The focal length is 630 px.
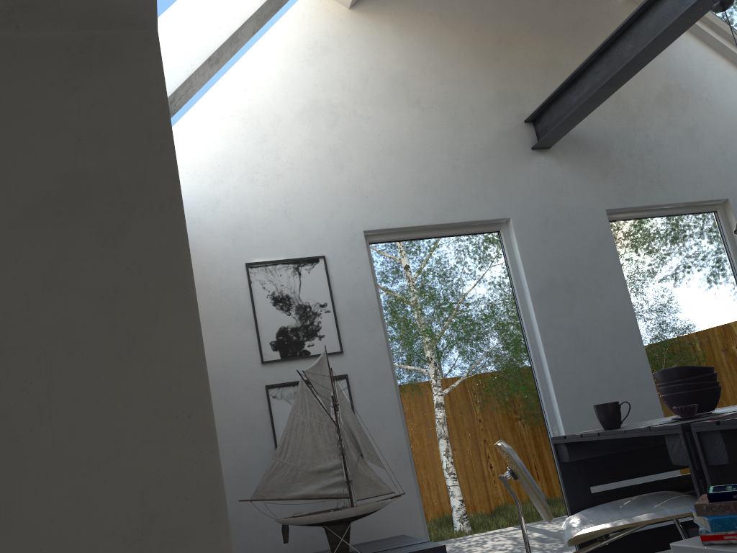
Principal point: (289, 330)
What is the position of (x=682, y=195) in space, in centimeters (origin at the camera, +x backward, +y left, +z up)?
(-425, -266, 91)

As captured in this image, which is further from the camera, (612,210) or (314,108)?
(612,210)

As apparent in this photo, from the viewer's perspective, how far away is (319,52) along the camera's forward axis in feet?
13.0

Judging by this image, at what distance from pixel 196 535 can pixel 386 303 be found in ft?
8.20

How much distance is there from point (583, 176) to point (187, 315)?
11.4ft

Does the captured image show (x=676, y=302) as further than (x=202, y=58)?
Yes

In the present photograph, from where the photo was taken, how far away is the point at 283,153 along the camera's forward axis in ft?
12.4

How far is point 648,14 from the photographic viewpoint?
124 inches

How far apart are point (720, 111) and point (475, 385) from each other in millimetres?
2819

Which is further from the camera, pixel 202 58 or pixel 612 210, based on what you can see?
pixel 612 210

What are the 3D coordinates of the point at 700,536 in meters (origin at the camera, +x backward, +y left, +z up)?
(-1.66, -1.08, -0.54)

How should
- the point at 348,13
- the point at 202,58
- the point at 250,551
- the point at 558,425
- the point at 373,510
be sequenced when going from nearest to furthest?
1. the point at 202,58
2. the point at 373,510
3. the point at 250,551
4. the point at 558,425
5. the point at 348,13

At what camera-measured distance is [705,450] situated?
206 cm

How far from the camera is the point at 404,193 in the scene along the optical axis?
12.7ft

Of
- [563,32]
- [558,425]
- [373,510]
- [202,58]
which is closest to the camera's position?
[202,58]

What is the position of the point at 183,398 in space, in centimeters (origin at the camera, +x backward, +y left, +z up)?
(-157, 27, -17)

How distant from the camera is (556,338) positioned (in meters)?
3.84

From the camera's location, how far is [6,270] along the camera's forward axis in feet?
5.13

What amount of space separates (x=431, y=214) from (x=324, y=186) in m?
0.69

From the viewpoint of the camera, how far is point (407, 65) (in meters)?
4.08

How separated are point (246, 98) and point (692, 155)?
3.10 meters

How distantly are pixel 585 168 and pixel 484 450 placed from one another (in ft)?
6.61

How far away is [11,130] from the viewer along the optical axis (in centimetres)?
164
